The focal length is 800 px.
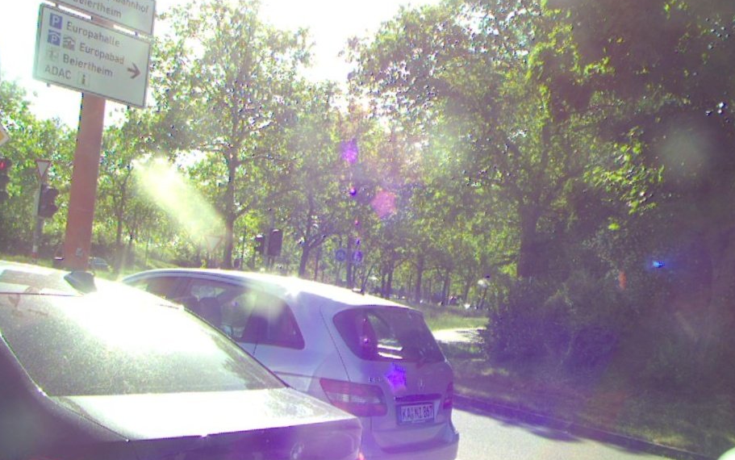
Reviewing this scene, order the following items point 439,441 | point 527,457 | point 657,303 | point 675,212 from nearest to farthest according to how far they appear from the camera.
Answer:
point 439,441 → point 527,457 → point 675,212 → point 657,303

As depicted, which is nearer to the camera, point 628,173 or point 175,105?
point 628,173

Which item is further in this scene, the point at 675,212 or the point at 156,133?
the point at 156,133

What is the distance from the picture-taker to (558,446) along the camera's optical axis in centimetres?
1034

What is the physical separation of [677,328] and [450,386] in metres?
11.2

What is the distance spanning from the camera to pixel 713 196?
13.4 meters

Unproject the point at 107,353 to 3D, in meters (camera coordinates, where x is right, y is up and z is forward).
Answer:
(-0.91, -0.42, 2.77)

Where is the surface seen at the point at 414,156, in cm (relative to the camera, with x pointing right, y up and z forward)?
(191, 282, 3271)

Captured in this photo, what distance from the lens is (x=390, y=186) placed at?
3016cm

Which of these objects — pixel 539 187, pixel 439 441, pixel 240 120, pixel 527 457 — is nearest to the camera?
pixel 439 441

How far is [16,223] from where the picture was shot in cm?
7220

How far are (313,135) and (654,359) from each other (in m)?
21.0

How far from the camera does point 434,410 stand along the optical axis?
18.5ft

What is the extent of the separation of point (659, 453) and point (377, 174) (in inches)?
886

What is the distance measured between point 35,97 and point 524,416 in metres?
35.9

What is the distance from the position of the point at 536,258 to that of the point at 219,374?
30.7 metres

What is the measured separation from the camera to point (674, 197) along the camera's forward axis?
14070 millimetres

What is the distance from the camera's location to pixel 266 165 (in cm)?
3992

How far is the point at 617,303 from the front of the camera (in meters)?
15.4

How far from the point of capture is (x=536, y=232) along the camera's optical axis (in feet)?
112

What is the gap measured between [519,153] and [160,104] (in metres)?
15.3

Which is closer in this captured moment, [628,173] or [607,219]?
[628,173]

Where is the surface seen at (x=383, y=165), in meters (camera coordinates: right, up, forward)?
(0.67, 2.48, 32.85)
